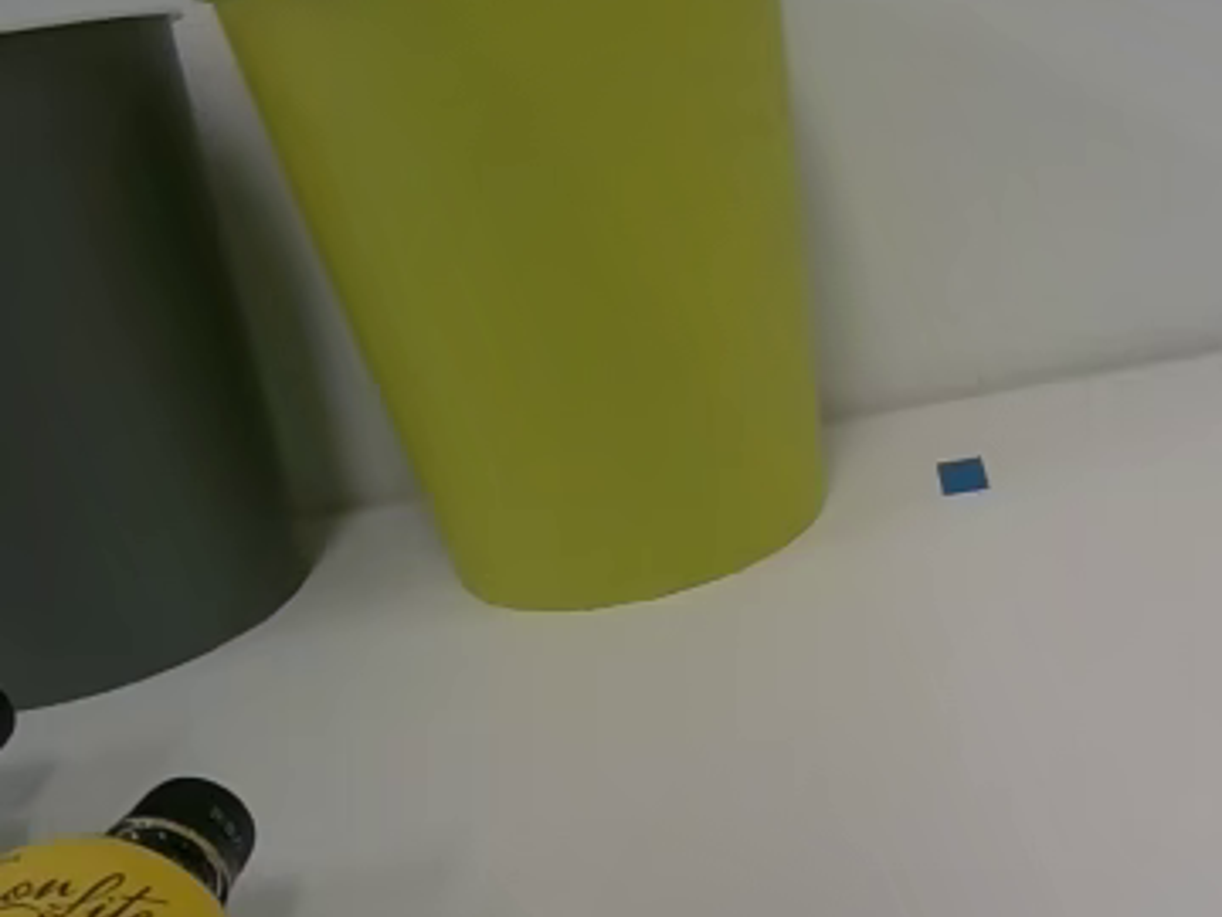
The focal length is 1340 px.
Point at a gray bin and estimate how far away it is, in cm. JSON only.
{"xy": [137, 477], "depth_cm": 49.9}
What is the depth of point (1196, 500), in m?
0.49
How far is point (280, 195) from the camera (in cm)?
60.0
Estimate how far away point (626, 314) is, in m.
0.45
